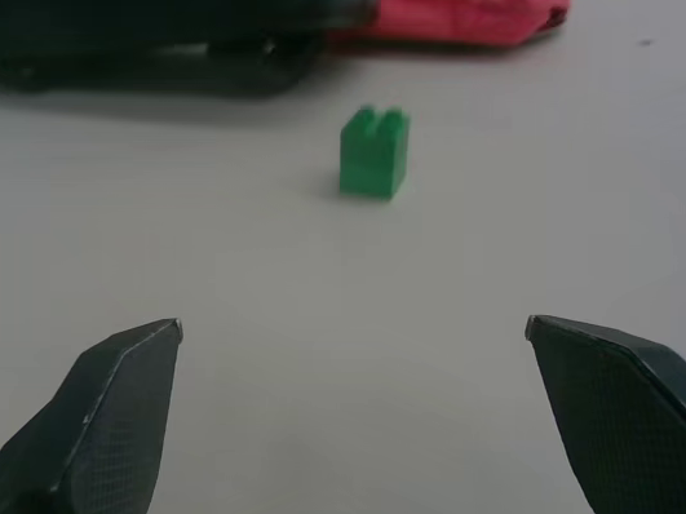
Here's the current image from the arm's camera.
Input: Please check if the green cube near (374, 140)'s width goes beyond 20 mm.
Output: yes
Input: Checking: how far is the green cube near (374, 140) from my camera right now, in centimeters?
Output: 23.9 cm
